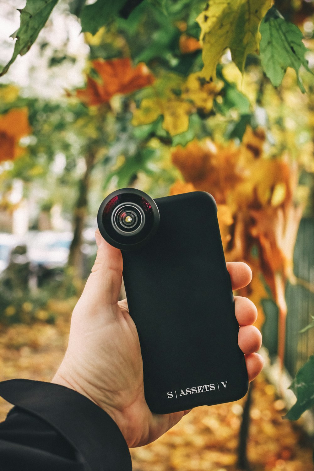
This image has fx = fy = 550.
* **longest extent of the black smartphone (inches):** 5.8
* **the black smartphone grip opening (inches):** 2.7
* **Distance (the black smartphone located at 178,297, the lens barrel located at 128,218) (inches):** 2.5
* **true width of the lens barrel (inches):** 1.5
